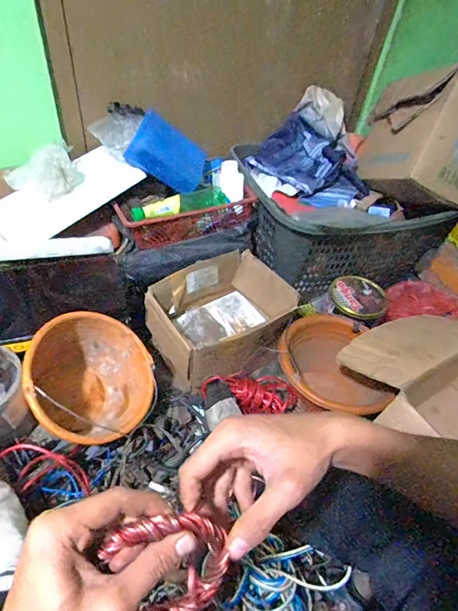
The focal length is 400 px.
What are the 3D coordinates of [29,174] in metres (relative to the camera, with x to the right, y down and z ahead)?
(-0.429, -0.281, 0.853)

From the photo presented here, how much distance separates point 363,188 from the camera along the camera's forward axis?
3.519 ft

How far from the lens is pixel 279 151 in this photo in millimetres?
1112

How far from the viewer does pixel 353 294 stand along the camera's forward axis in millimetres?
1040

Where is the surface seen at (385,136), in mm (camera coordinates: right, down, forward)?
(428, -460, 1110)

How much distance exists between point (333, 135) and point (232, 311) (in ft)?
1.870

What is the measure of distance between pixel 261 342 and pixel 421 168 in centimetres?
62.6

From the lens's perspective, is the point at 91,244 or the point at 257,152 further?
the point at 257,152

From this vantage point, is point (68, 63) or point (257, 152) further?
point (257, 152)

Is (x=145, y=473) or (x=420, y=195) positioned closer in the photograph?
(x=145, y=473)

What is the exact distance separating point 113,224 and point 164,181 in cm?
16.2

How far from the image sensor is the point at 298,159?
1.121m

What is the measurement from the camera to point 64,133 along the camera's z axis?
3.086 ft

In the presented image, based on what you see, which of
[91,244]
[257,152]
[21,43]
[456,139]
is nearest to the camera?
[91,244]

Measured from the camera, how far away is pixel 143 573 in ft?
0.740

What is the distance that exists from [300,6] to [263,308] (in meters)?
0.750

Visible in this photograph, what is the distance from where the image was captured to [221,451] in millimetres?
294

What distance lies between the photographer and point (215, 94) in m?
1.043

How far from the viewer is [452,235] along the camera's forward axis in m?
1.000

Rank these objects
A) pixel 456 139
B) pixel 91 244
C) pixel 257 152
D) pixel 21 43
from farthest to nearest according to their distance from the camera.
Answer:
pixel 257 152 > pixel 456 139 > pixel 21 43 > pixel 91 244

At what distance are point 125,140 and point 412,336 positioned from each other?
0.750 meters

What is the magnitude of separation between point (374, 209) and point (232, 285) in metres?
0.435

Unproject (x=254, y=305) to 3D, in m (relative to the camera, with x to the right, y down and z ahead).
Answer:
(0.065, 0.000, 1.031)
